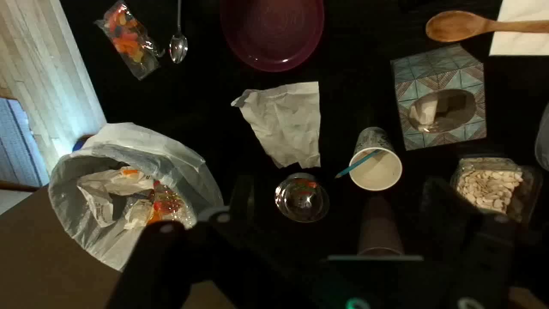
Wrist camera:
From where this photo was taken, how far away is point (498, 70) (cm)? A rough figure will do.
About 52 cm.
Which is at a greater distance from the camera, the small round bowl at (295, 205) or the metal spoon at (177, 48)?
the small round bowl
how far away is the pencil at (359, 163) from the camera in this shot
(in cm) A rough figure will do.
Roughly 55 cm.
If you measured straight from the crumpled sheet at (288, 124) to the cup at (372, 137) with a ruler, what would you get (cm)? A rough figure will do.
About 17 cm, straight-line.
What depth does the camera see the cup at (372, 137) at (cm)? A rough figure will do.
Approximately 57 cm.
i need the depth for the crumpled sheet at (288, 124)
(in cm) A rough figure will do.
Its depth is about 65 cm.
